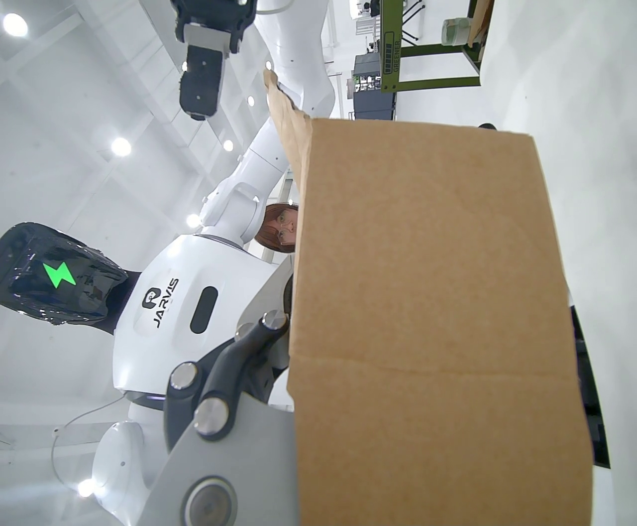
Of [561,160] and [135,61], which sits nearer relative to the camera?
[561,160]

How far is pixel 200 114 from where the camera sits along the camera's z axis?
0.435 ft

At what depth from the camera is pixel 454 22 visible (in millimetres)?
613

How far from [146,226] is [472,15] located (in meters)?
4.648

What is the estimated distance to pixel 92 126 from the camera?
3.294 meters

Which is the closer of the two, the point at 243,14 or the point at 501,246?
the point at 501,246

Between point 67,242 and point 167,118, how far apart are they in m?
4.525

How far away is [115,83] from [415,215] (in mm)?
5243

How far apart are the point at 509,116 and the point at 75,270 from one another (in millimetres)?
764

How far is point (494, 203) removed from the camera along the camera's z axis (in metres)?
0.069

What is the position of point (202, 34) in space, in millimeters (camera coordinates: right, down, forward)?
(-62, -123, 126)

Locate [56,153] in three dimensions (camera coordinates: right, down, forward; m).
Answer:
(-3.545, -1.358, 3.014)

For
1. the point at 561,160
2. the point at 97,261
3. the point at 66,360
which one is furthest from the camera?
the point at 66,360

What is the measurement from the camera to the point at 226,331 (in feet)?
1.136

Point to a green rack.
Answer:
[429,65]

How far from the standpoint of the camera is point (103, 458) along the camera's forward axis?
30.3 cm

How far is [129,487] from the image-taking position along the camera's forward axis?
10.89 inches

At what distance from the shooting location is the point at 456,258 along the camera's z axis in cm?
6.3
